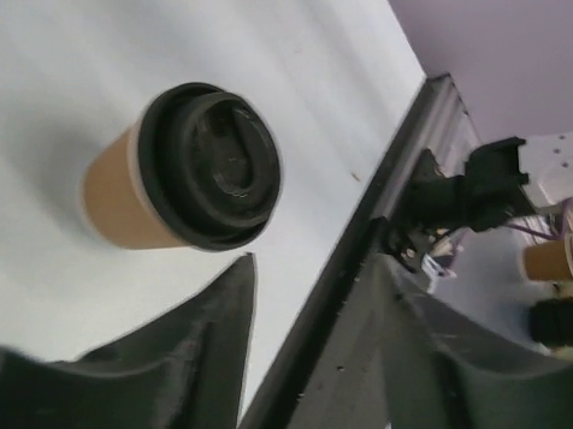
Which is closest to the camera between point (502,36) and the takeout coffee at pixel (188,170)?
the takeout coffee at pixel (188,170)
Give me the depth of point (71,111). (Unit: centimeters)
29.9 cm
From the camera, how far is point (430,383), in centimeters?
6.5 cm
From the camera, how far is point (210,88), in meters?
0.253 m
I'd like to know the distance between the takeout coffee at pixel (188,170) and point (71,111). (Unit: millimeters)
126 mm
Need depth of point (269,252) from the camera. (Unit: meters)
0.396 m
